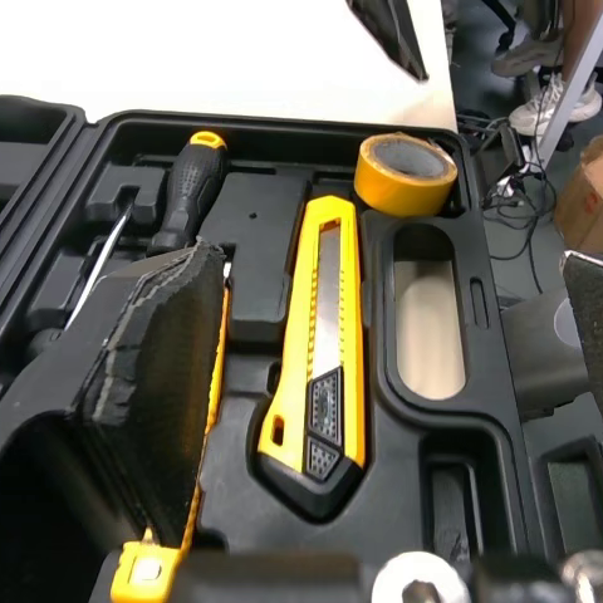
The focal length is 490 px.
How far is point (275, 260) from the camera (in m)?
0.208
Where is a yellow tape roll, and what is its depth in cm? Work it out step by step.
Location: (406, 176)
Opposite edges: (358, 161), (449, 192)
Size in pixels = sqrt((449 - 358)**2 + (192 - 161)**2) = 96 px
True size ~ 4.4 cm
Depth = focal length * true size / size in pixels = 490 * 4.4 / 96 = 22.5 cm
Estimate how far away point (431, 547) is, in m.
0.156
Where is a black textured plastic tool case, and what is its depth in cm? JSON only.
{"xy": [445, 489], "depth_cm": 17.0}
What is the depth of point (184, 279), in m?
0.075
